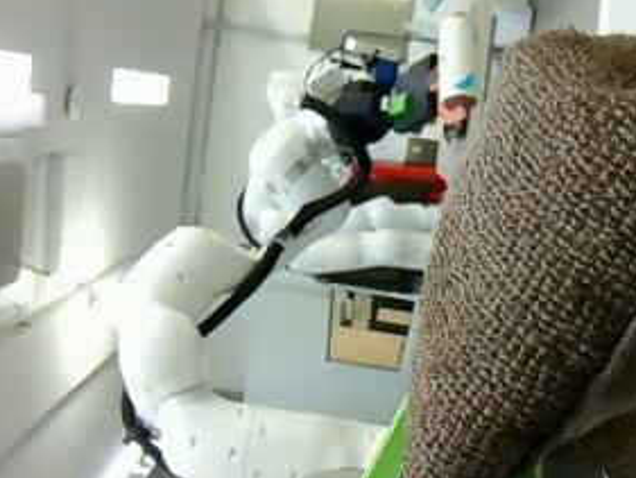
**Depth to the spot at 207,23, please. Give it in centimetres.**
593.3 centimetres.

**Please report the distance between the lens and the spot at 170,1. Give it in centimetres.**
492.6 centimetres.

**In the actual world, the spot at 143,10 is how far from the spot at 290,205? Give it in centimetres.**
360.6 centimetres.

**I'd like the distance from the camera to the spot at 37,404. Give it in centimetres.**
363.5 centimetres.

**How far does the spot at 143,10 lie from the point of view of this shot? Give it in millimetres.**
4504 millimetres.

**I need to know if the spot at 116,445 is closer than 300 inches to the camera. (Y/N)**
Y.

